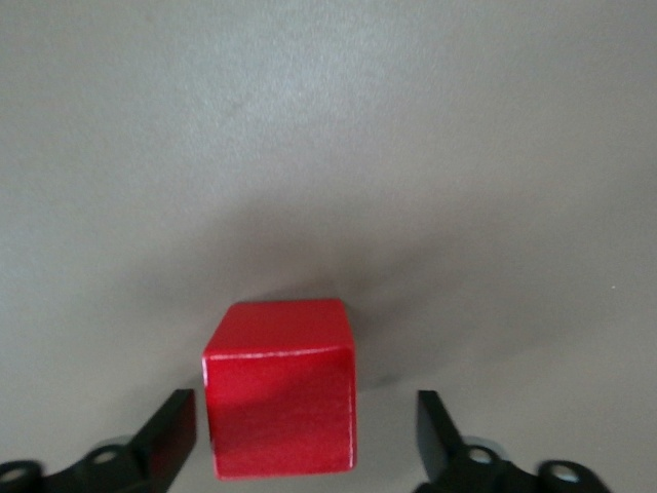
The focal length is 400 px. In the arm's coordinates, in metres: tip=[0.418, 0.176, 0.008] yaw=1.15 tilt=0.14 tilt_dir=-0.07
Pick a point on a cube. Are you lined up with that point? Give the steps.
Cube: pixel (278, 390)
Where the gripper would land: (306, 401)
Offset right in the image: about -0.007 m
Offset up in the image: about 0.026 m
Image right, in the arm's axes = (cos(yaw), sin(yaw)) = (cos(1.15), sin(1.15)) = (0.408, 0.913)
Image up, in the arm's axes = (-sin(yaw), cos(yaw)) = (-0.913, 0.408)
Move = offset right * image right + offset up * image up = -0.007 * (0.408, 0.913) + 0.026 * (-0.913, 0.408) = (-0.027, 0.004) m
Goal = tip + move = (0.418, 0.176) + (-0.027, 0.004) = (0.391, 0.180) m
Distance to move = sqrt((-0.027)^2 + 0.004^2) = 0.027 m
Lined up (within 0.02 m)? 0.027 >= 0.02, so no
